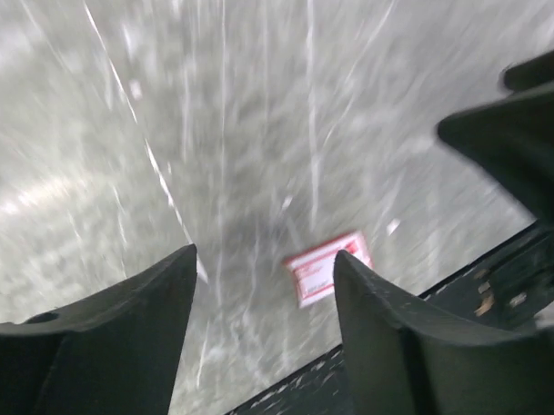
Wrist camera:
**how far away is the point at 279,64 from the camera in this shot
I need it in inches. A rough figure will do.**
12 inches.

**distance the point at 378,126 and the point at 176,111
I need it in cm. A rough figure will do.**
18 centimeters.

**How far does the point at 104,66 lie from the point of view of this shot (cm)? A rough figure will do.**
25 centimeters.

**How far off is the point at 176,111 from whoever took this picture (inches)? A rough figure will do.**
11 inches.

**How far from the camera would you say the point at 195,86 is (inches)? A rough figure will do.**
11 inches.

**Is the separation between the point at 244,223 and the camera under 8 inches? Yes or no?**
No.

